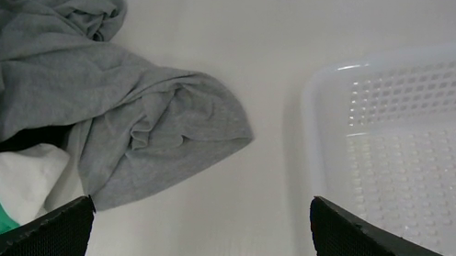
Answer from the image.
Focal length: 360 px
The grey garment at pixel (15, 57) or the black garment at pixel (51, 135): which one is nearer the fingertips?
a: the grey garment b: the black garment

b

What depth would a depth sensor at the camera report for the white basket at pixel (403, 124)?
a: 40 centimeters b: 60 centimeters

a

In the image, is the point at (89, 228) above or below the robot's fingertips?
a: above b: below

b

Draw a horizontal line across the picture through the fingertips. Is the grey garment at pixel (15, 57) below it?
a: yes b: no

b

